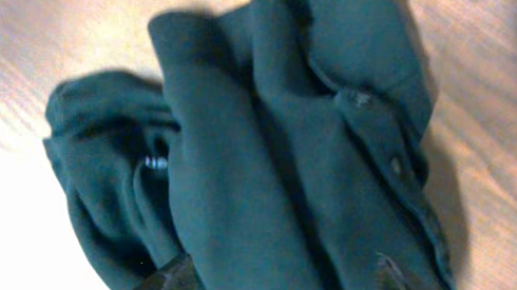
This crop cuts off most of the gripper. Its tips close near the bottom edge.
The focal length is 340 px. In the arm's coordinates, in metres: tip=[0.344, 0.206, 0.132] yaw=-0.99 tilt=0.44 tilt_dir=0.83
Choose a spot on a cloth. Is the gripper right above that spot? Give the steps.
Cloth: at (244, 166)
Where the gripper would land: (301, 230)
Error right in the picture ≈ -0.028 m
Error up in the picture ≈ 0.029 m
Picture right, in the arm's axes = (cos(yaw), sin(yaw)) = (cos(-0.99), sin(-0.99)) = (0.549, -0.836)
Picture up, in the arm's axes = (-sin(yaw), cos(yaw)) = (0.836, 0.549)
Move = error right × picture right + error up × picture up = -0.028 × (0.549, -0.836) + 0.029 × (0.836, 0.549) = (0.009, 0.039) m
Goal = tip + move = (0.344, 0.206) + (0.009, 0.039) = (0.353, 0.245) m
Distance to move = √(0.009² + 0.039²) = 0.040 m
Lined up (within 0.02 m)? 0.040 ≥ 0.02, so no
